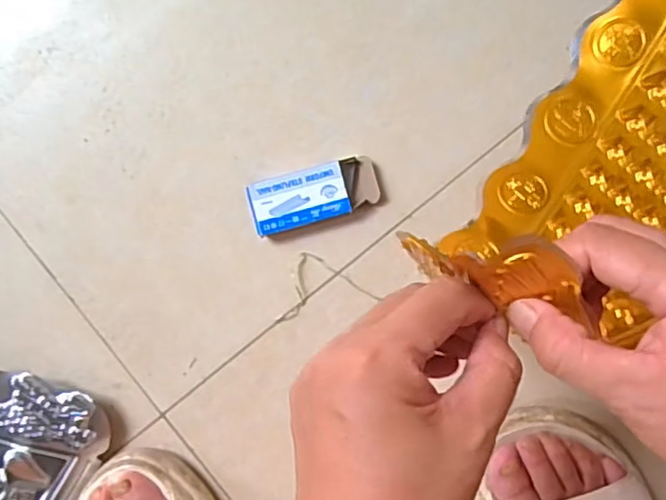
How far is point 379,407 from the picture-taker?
228mm

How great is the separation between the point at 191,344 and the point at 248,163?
0.142 metres

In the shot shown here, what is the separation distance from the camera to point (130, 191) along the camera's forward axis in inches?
18.59

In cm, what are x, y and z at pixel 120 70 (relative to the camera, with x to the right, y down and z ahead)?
(-16.0, -13.6, 47.4)

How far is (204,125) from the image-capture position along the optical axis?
1.551 ft

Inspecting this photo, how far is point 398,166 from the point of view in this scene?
18.40 inches

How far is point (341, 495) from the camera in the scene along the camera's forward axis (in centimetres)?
22.6

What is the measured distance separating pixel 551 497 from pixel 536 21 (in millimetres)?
335

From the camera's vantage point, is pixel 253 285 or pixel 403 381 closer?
pixel 403 381

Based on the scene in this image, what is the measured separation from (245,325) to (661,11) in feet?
1.195

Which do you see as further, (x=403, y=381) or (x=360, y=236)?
(x=360, y=236)

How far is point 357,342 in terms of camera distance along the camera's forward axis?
24.0 cm

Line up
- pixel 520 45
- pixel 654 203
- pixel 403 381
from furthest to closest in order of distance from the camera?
pixel 520 45, pixel 654 203, pixel 403 381

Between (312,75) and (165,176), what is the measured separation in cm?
13.4

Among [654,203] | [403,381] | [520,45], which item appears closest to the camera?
[403,381]

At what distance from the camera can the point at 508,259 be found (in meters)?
0.248

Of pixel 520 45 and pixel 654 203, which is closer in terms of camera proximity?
pixel 654 203

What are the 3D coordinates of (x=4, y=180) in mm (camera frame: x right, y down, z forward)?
(-248, -52, 475)

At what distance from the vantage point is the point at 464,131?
0.466 metres

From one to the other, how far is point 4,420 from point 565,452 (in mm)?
389

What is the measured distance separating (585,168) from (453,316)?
0.231 m

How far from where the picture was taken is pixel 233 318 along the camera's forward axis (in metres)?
0.469

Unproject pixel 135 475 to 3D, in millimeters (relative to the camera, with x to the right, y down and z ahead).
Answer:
(-138, 157, 438)
